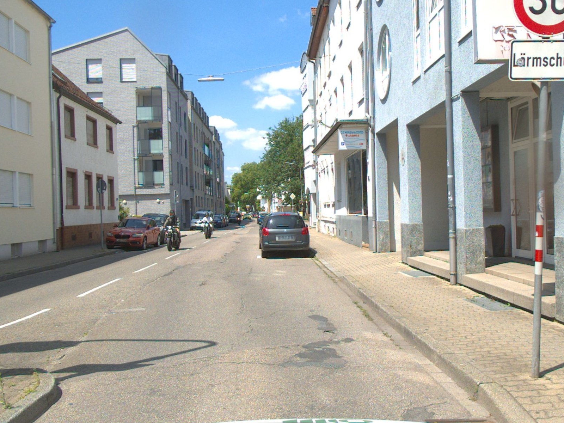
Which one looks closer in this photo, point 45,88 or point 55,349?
point 55,349

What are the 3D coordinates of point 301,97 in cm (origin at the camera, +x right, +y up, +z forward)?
(148, 826, 4339)

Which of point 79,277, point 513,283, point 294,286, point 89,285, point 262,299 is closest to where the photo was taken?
point 513,283

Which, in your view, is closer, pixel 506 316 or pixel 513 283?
pixel 506 316

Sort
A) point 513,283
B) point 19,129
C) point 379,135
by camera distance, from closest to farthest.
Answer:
point 513,283
point 379,135
point 19,129

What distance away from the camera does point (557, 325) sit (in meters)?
6.85

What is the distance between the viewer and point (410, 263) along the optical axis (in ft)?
45.7

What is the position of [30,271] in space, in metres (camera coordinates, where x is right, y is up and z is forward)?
(-7.36, -1.69, 16.87)

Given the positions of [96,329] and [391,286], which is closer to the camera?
[96,329]

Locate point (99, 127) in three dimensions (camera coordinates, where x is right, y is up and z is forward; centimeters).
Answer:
(-1007, 446, 3178)

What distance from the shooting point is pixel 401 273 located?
508 inches

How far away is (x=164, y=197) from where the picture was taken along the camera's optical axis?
52357 millimetres

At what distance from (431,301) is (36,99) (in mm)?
20086

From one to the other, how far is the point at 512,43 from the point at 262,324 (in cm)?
499

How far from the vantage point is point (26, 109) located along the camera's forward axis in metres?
23.0

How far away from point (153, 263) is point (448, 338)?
14.1 metres

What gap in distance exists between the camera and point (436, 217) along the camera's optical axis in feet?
60.6

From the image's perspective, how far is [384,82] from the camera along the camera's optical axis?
57.4 ft

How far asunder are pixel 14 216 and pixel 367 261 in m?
13.4

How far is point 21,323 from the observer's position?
8.39 meters

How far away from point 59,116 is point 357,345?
22.6 metres

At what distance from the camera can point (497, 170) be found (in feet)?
41.4

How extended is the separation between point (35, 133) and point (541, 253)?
22668 millimetres
